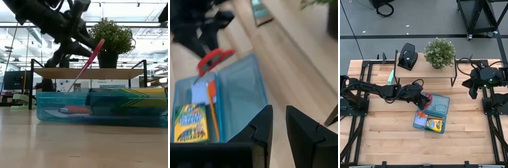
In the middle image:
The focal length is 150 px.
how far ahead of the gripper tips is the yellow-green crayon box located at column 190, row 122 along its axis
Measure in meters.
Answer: Roughly 0.217 m
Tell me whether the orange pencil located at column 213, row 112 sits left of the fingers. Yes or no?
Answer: Yes
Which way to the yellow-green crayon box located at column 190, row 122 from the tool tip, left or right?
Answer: Left
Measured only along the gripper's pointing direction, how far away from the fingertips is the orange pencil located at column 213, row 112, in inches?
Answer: Roughly 10.1 in
